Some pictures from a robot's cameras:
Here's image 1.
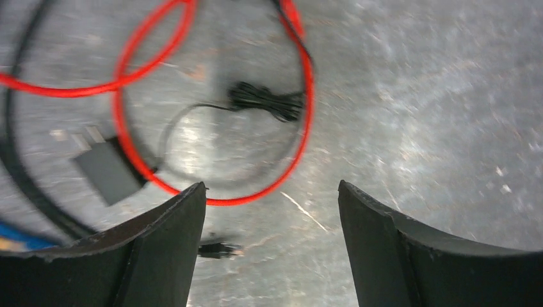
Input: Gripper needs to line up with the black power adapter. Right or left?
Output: left
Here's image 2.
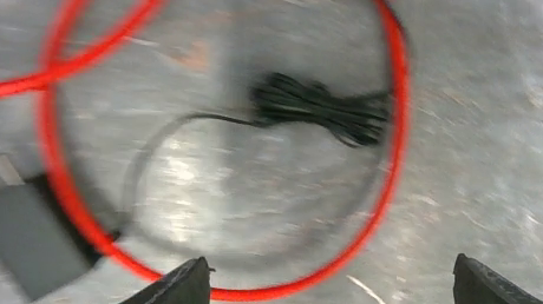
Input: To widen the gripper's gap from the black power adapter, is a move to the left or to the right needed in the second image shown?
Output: right
